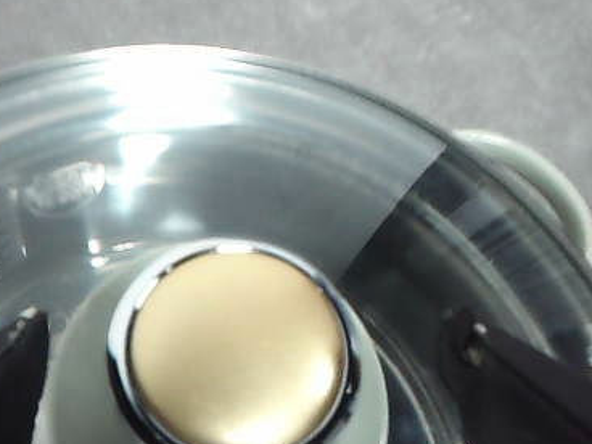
(1) What depth would a depth sensor at the camera report for the spot at pixel 557,61? (Unit: cm) Leave out the unit.
Solution: 46
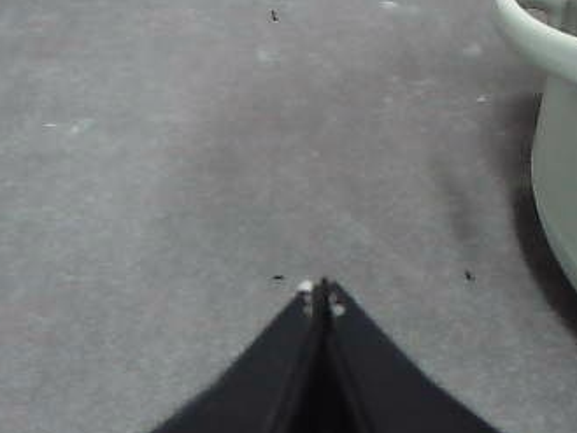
(2) What depth would a depth sensor at the camera report for the spot at pixel 35,244? (Unit: cm) Leave out the unit.
Solution: 33
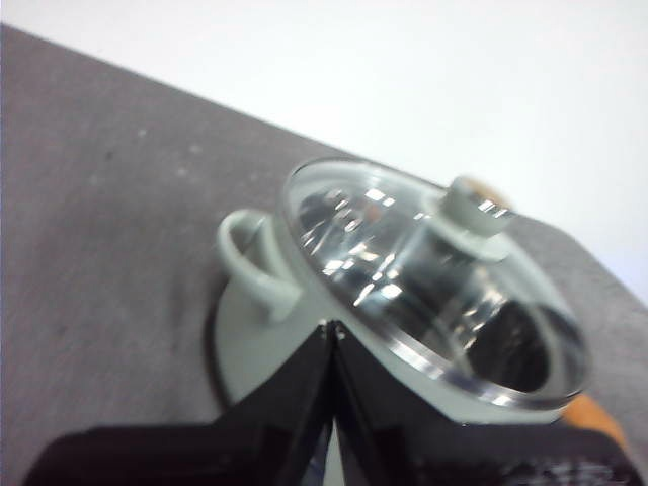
(3) What depth would a depth sensor at the camera report for the spot at pixel 314,466? (Unit: cm) Leave out the unit.
Solution: 10
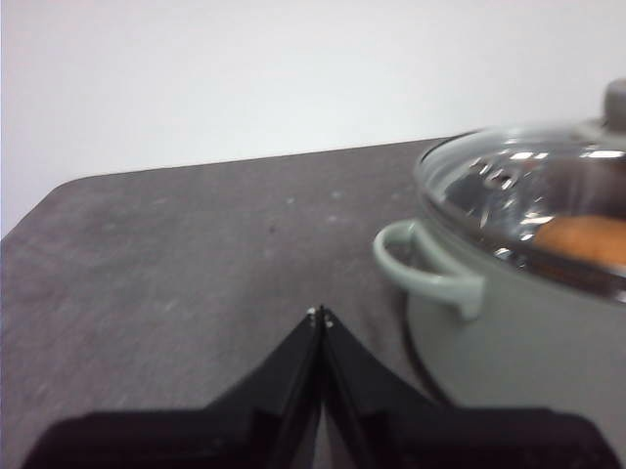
(4) What depth would a depth sensor at the camera report for the spot at pixel 110,205? (Unit: cm) Leave out the unit.
Solution: 64
